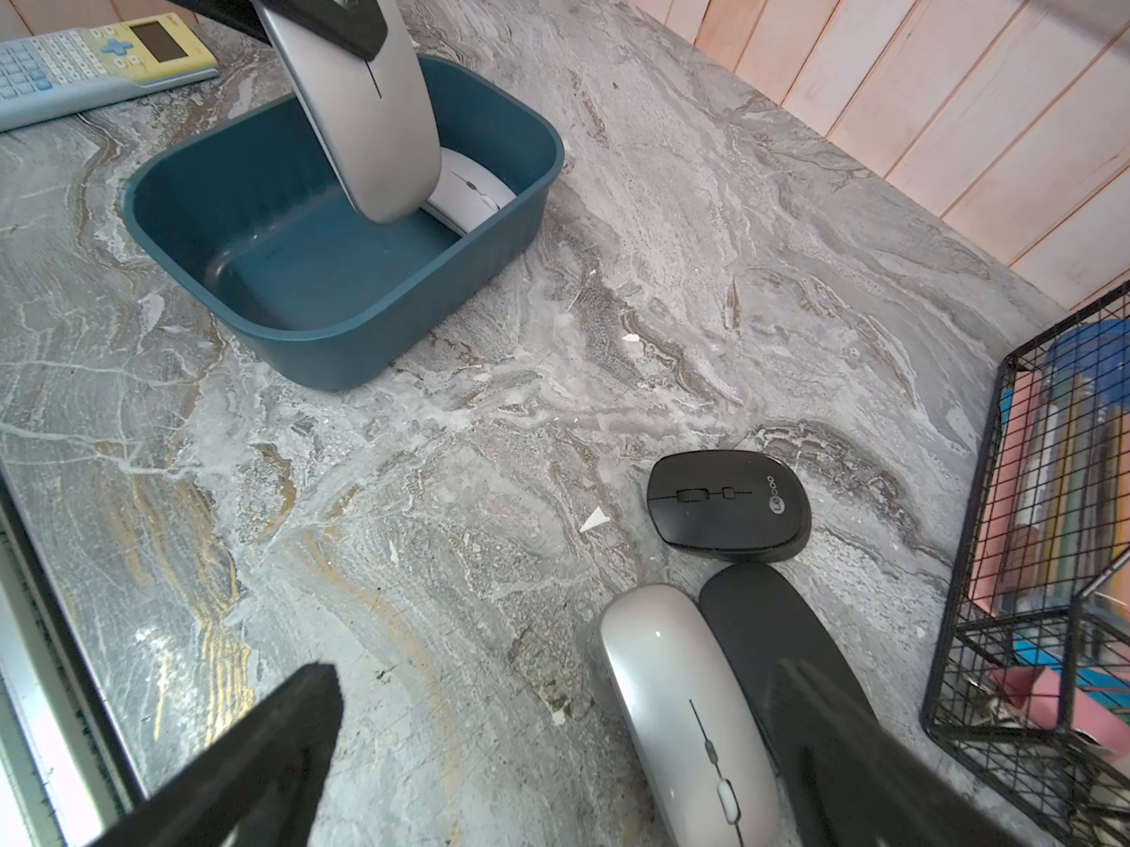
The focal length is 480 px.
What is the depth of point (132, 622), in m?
0.218
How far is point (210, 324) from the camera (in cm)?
29.7
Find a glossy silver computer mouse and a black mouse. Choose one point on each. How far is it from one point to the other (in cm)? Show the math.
Glossy silver computer mouse: pixel (691, 725), depth ≈ 21.2 cm
Black mouse: pixel (729, 507), depth ≈ 26.1 cm
Offset in the image plane ≈ 8.9 cm
Depth offset = 26.1 - 21.2 = 4.9 cm
Distance = sqrt(offset in the image plane^2 + depth offset^2) = sqrt(8.9^2 + 4.9^2) = 10.2 cm
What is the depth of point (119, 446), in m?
0.254
